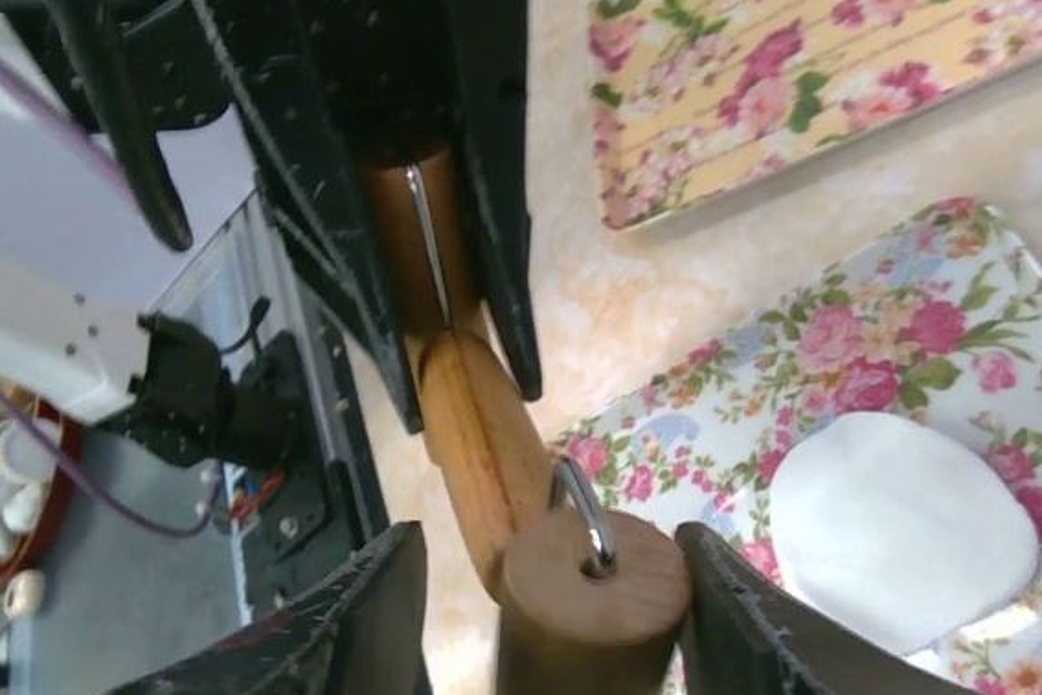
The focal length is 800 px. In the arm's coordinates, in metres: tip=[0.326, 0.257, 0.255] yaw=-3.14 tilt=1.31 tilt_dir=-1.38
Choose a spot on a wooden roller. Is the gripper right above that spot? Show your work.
Wooden roller: at (590, 618)
Where the gripper would land: (884, 657)
Offset right in the image ≈ 0.020 m, after correcting for the viewing angle (in raw pixels, the point is left of the landing spot)
Offset up in the image ≈ -0.018 m, after correcting for the viewing angle (in raw pixels, the point is above the landing spot)
Image right, in the arm's axes = (cos(yaw), sin(yaw)) = (cos(-3.14), sin(-3.14)) = (-1.000, -0.002)
Image up, in the arm's axes = (-sin(yaw), cos(yaw)) = (0.002, -1.000)
Move = offset right · image right + offset up · image up = 0.020 · (-1.000, -0.002) + (-0.018) · (0.002, -1.000) = (-0.020, 0.018) m
New position = tip + move = (0.326, 0.257) + (-0.020, 0.018) = (0.306, 0.275) m
Distance to move = √((-0.020)² + 0.018²) = 0.027 m
Lined up (within 0.02 m)? 0.027 ≥ 0.02, so no
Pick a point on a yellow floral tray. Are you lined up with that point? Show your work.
Yellow floral tray: at (752, 74)
Where the gripper would land: (884, 657)
Offset right in the image ≈ -0.025 m
Offset up in the image ≈ 0.326 m
Image right, in the arm's axes = (cos(yaw), sin(yaw)) = (cos(-3.14), sin(-3.14)) = (-1.000, -0.002)
Image up, in the arm's axes = (-sin(yaw), cos(yaw)) = (0.002, -1.000)
Move = offset right · image right + offset up · image up = -0.025 · (-1.000, -0.002) + 0.326 · (0.002, -1.000) = (0.026, -0.326) m
New position = tip + move = (0.326, 0.257) + (0.026, -0.326) = (0.352, -0.069) m
Distance to move = √(0.026² + (-0.326)²) = 0.327 m
Lined up (within 0.02 m)? 0.327 ≥ 0.02, so no
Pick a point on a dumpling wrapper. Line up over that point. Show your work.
Dumpling wrapper: at (905, 535)
Where the gripper would land: (884, 657)
Offset right in the image ≈ 0.017 m
Offset up in the image ≈ 0.047 m
Image right, in the arm's axes = (cos(yaw), sin(yaw)) = (cos(-3.14), sin(-3.14)) = (-1.000, -0.002)
Image up, in the arm's axes = (-sin(yaw), cos(yaw)) = (0.002, -1.000)
Move = offset right · image right + offset up · image up = 0.017 · (-1.000, -0.002) + 0.047 · (0.002, -1.000) = (-0.017, -0.047) m
New position = tip + move = (0.326, 0.257) + (-0.017, -0.047) = (0.309, 0.210) m
Distance to move = √((-0.017)² + (-0.047)²) = 0.050 m
Lined up to begin with (within 0.02 m)? 0.050 ≥ 0.02, so no
